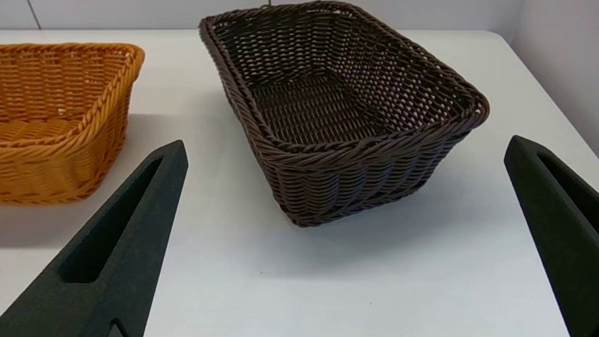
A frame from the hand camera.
Along the camera's viewing axis, the spot at column 242, row 297 is 298 millimetres out.
The z-distance from the camera to the spot at column 15, row 228 is 360 millimetres.
Going straight from the spot at column 556, row 229 to the spot at column 242, row 297 covers 239 millimetres.
The spot at column 489, row 318 is at a depth of 277 millimetres.
